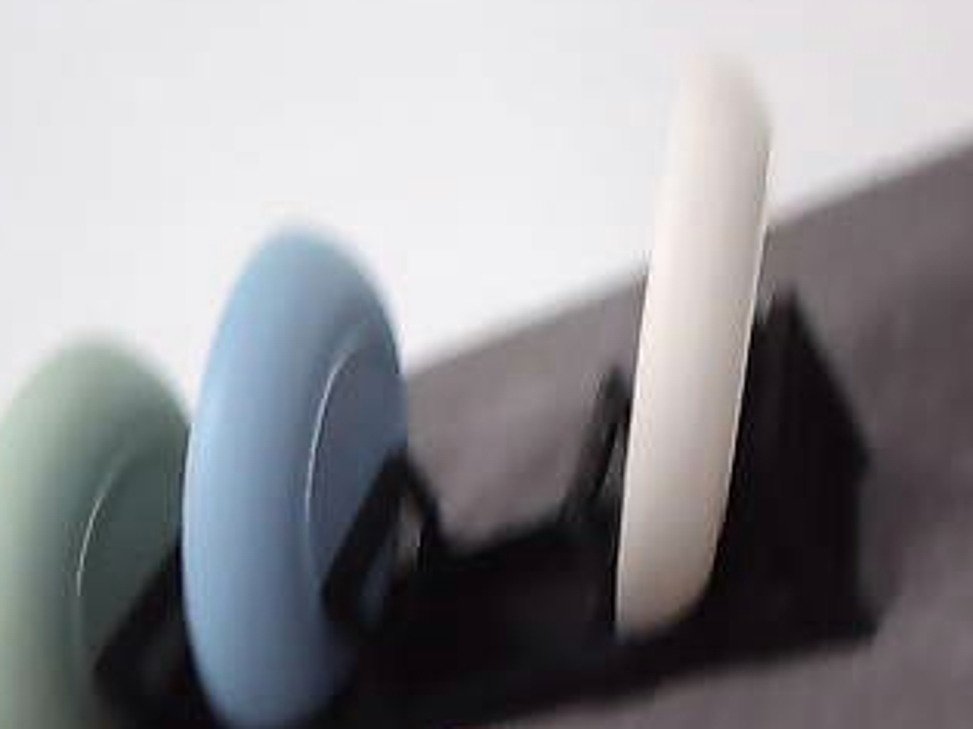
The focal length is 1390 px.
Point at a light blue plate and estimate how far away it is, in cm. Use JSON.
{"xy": [304, 415], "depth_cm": 46.7}
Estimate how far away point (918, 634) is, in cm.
44.0
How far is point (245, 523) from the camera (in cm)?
45.1
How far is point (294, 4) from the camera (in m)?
0.782
